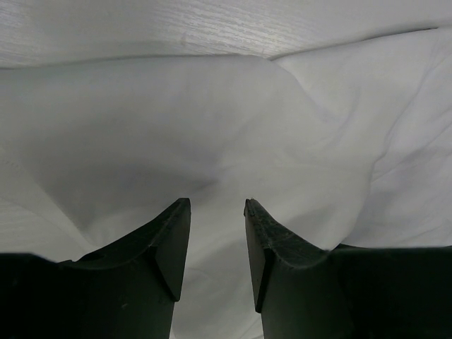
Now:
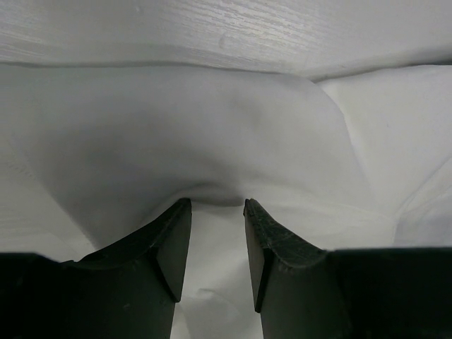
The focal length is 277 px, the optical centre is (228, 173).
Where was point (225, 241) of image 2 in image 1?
[203, 224]
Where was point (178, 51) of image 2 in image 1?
[145, 49]
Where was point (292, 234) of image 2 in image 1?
on the gripper
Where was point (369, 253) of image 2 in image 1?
on the gripper
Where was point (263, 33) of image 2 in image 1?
[220, 31]
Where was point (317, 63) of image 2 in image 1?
[272, 56]
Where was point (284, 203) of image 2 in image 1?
[256, 186]
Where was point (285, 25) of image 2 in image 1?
[239, 24]
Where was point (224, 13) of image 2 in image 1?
[183, 15]
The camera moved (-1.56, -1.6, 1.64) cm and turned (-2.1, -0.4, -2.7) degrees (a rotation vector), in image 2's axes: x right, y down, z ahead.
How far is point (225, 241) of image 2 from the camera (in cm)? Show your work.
In image 1: (203, 224)
Lens distortion: small
Without the rotation = (203, 224) rotated by (2.1, 0.4, 2.7) degrees = (203, 212)
Disparity in y = 212 - 241 = -29 px
Pixels from centre = 212 - 173 = 39 px
Depth = (focal length × move down - pixels from centre × move ahead) / disparity = (277 × (-1.6) - 39 × 1.64) / (-29) = (-443.2 - 63.96) / (-29) = -507.16 / (-29) = 17.5 cm
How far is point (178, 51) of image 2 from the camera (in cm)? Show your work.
In image 1: (145, 49)
Lens distortion: small
Without the rotation = (145, 49) rotated by (2.1, 0.4, 2.7) degrees = (152, 33)
Disparity in x = 152 - 178 = -26 px
Pixels from centre = 152 - 228 = -76 px
Depth = (focal length × move right - pixels from centre × move ahead) / disparity = (277 × (-1.56) - (-76) × 1.64) / (-26) = (-432.12 - (-124.64)) / (-26) = -307.48 / (-26) = 11.8 cm
